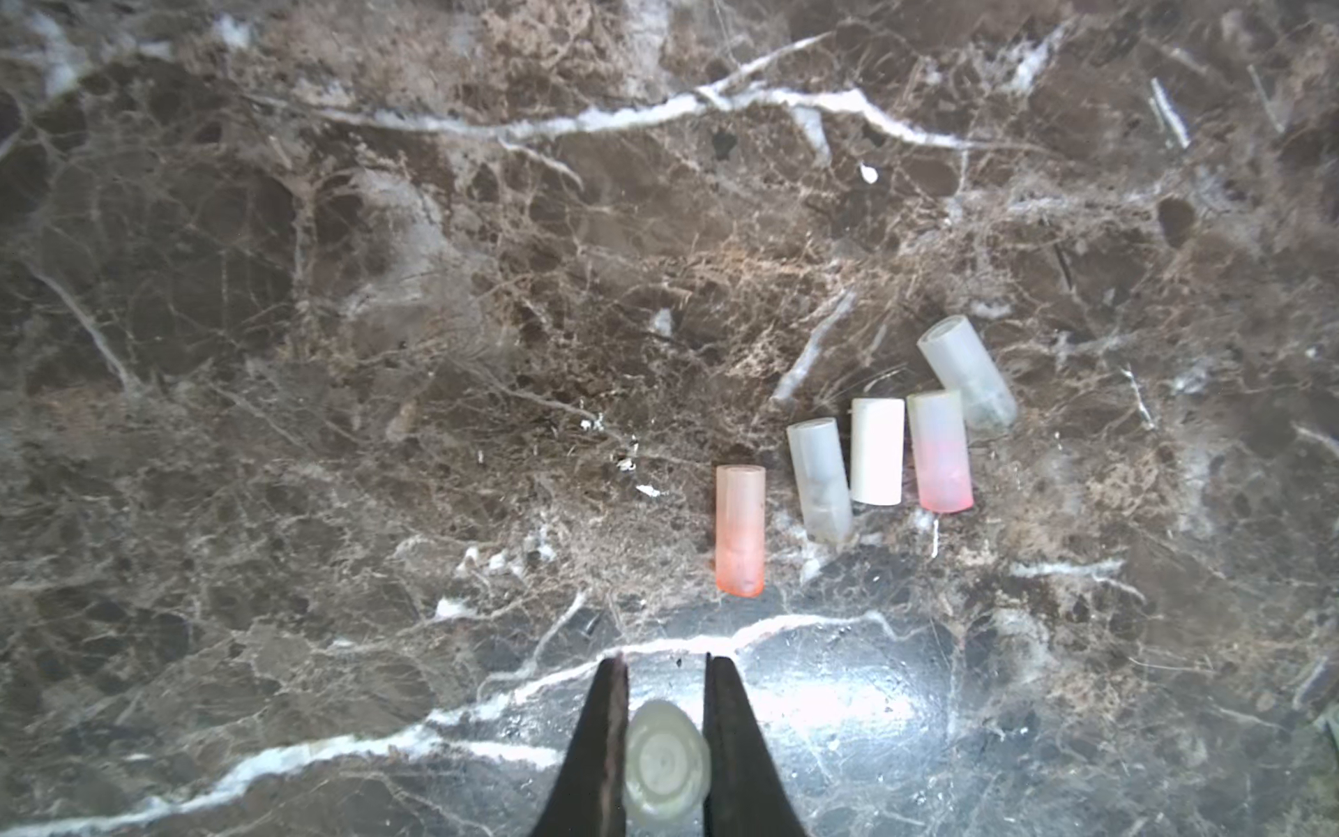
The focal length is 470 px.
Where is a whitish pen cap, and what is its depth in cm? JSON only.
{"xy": [664, 772], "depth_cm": 6.5}
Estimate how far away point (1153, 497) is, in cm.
17.7
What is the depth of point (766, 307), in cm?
15.2
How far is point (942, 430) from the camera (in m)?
0.149
